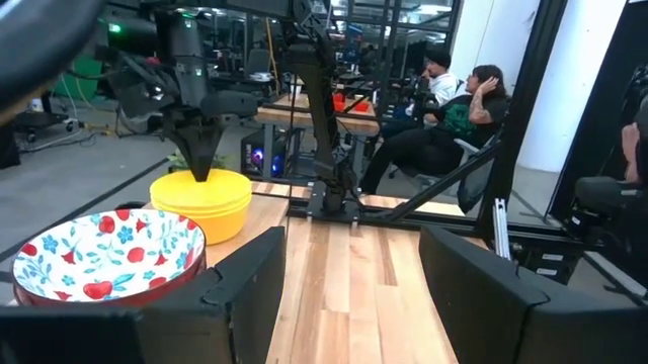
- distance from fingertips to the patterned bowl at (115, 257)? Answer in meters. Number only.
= 0.261
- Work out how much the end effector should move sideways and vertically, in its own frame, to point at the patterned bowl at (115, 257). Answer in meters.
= left: 0.192, down: 0.099
